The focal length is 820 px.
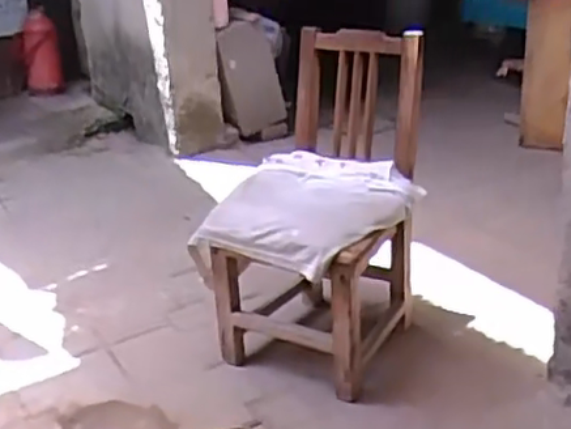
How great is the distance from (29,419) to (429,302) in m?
0.905

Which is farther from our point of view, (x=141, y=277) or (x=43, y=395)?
(x=141, y=277)

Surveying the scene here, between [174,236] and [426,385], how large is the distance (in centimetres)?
97.0

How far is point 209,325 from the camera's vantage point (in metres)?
1.823

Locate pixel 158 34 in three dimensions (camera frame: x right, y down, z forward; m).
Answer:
(-0.449, -0.637, 2.880)

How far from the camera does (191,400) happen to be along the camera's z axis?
61.92 inches

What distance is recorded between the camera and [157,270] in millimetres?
2090

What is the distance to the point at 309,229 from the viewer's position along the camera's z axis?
149.0 cm

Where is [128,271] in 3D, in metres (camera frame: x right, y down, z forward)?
(-0.409, 0.148, 2.116)

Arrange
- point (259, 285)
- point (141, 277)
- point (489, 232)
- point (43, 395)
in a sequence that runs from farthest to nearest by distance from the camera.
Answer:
point (489, 232) > point (141, 277) > point (259, 285) > point (43, 395)

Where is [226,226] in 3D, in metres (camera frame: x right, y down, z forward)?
(-0.114, 0.024, 1.579)

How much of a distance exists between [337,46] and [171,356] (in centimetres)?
73.6

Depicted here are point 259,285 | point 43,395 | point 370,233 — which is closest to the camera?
point 370,233

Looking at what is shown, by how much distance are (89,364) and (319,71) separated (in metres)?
0.795

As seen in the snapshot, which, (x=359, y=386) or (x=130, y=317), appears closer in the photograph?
(x=359, y=386)

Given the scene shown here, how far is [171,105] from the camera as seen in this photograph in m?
2.937

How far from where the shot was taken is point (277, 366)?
5.411ft

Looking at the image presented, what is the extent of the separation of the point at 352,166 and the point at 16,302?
915 mm

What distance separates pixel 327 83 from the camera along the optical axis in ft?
5.713

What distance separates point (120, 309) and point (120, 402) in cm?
38.1

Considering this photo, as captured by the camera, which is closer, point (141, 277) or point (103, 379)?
point (103, 379)

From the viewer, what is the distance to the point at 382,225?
1510 millimetres

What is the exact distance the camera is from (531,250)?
2.163 meters
